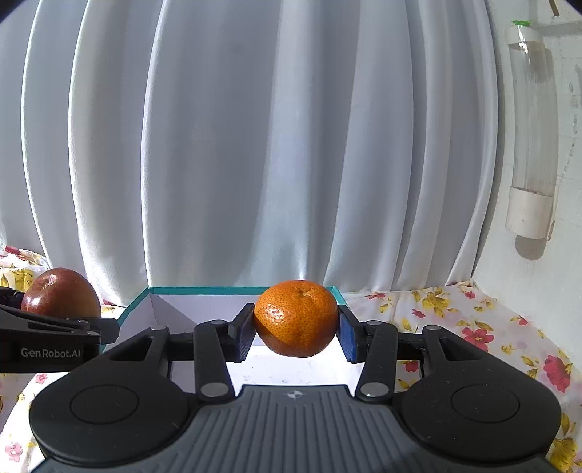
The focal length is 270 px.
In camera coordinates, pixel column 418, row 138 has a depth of 43.1 cm.
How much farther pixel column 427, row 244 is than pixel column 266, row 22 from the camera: 18.5 cm.
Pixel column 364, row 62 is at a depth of 37.8 cm.
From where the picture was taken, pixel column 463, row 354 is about 6.8 cm away.
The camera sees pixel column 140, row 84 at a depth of 34.6 cm.
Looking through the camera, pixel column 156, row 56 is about 30.8 cm away.
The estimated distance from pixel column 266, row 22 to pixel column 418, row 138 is 34.0 cm.
